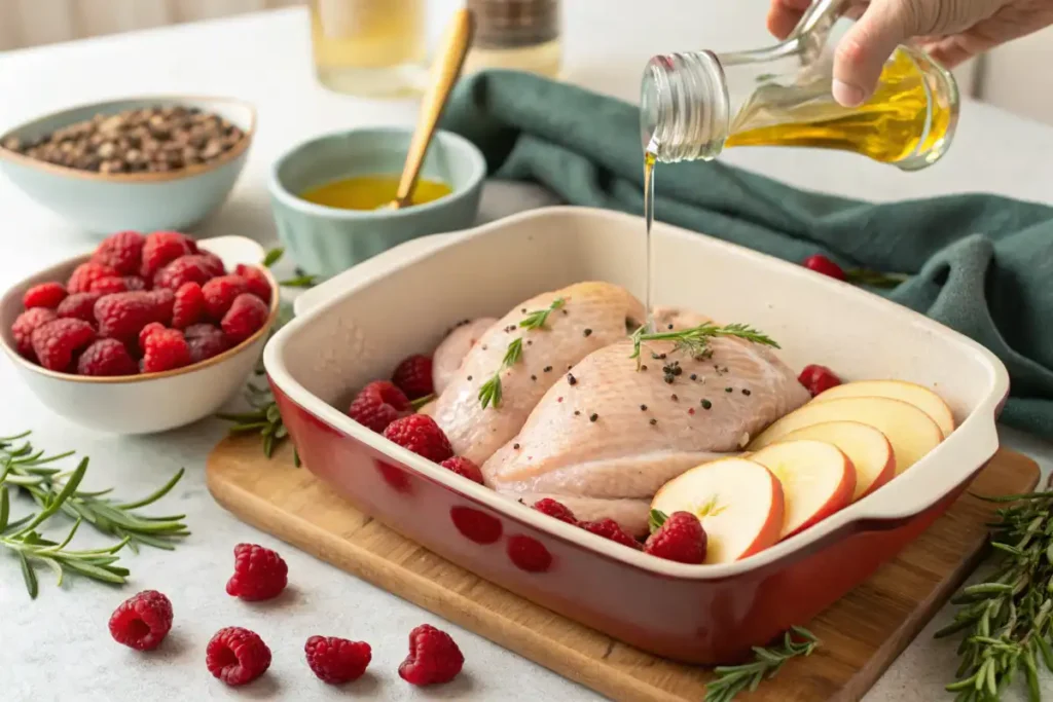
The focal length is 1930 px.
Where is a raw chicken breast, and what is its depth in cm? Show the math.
Location: (641, 423)
Edge pixels: (485, 480), (789, 369)
Apparent span = √((789 - 485)² + (480 - 369)²) = 324 px
Physical span ≈ 12.5 cm
Depth = focal length × physical span / apparent span = 1930 × 12.5 / 324 = 74.5 cm
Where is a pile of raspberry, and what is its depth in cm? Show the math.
Location: (142, 309)
Edge pixels: (11, 331), (268, 289)
Apparent span = √((268 - 11)² + (331 - 289)²) = 260 px
Physical span ≈ 10.9 cm
Depth = focal length × physical span / apparent span = 1930 × 10.9 / 260 = 80.9 cm
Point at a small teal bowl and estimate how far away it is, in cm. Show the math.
Location: (376, 226)
Edge pixels: (275, 216), (485, 170)
Apparent span = √((485 - 275)² + (216 - 170)²) = 215 px
Physical span ≈ 10.3 cm
Depth = focal length × physical span / apparent span = 1930 × 10.3 / 215 = 92.5 cm
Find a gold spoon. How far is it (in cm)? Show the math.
Location: (434, 102)
Edge pixels: (396, 208), (468, 9)
Apparent span = √((468 - 396)² + (208 - 9)²) = 212 px
Physical span ≈ 10.6 cm
Depth = focal length × physical span / apparent span = 1930 × 10.6 / 212 = 96.5 cm
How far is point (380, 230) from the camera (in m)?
0.896
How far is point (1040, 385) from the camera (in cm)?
81.5
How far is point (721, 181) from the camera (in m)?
0.960
